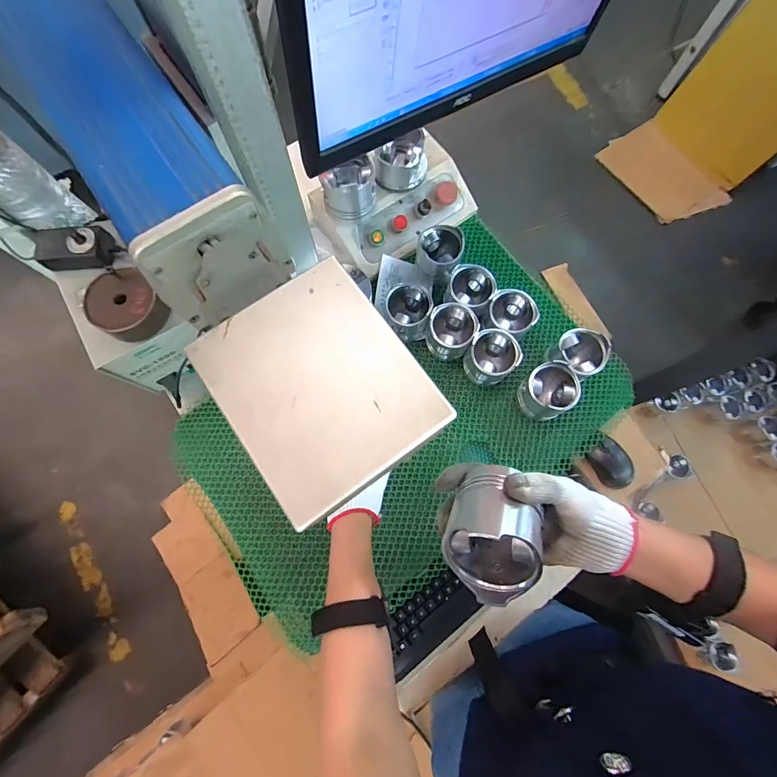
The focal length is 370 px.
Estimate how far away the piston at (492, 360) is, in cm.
60.0
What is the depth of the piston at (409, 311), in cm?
62.1
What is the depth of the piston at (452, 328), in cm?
60.9
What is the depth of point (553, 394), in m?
0.55
